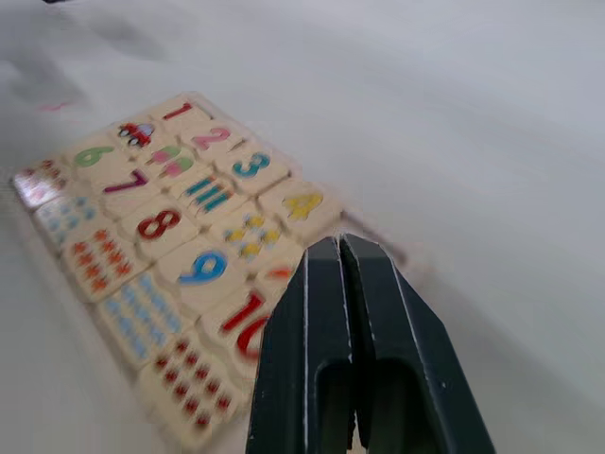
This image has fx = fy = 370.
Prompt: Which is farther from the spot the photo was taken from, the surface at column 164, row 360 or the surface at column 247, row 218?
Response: surface at column 247, row 218

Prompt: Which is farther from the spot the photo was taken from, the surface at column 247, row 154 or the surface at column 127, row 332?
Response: surface at column 247, row 154

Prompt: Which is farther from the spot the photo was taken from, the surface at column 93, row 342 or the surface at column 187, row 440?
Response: surface at column 93, row 342

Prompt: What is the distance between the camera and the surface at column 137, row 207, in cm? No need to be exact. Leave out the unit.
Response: 18

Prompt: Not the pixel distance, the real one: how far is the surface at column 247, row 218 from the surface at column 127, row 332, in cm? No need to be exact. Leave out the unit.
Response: 7

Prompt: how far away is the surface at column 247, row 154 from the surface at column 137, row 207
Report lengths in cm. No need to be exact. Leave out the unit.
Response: 6

